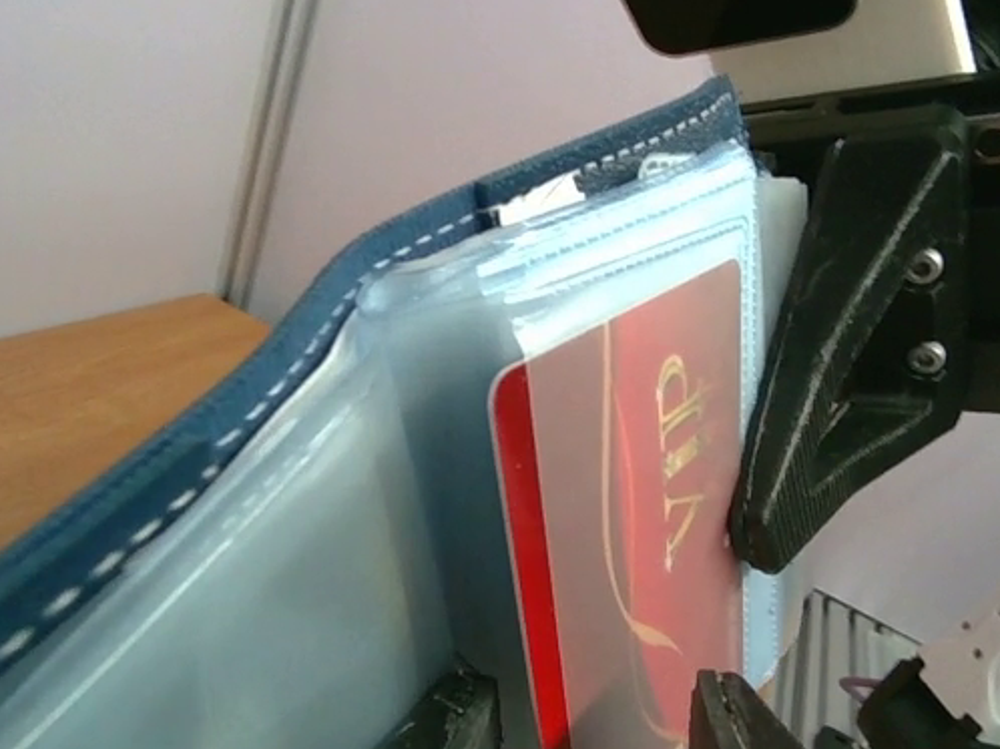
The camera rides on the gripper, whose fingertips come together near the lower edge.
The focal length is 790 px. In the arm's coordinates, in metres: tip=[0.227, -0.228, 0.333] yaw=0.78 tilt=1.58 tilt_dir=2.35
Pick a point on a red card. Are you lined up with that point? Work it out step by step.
Red card: pixel (619, 440)
Where the gripper would land if it went straight down: (593, 714)
Offset right in the image: about -0.010 m, after correcting for the viewing angle (in raw pixels, the point is right of the landing spot)
Offset up in the image: about 0.007 m
Image right, in the arm's axes = (cos(yaw), sin(yaw)) = (cos(0.78), sin(0.78)) = (0.711, 0.703)
Image up, in the arm's axes = (-sin(yaw), cos(yaw)) = (-0.703, 0.711)
Move = offset right * image right + offset up * image up = -0.010 * (0.711, 0.703) + 0.007 * (-0.703, 0.711) = (-0.012, -0.002) m
Target = tip + move = (0.227, -0.228) + (-0.012, -0.002) = (0.215, -0.230) m
Length of the move = sqrt((-0.012)^2 + (-0.002)^2) = 0.012 m
Lined up (within 0.02 m)? 0.012 < 0.02, so yes
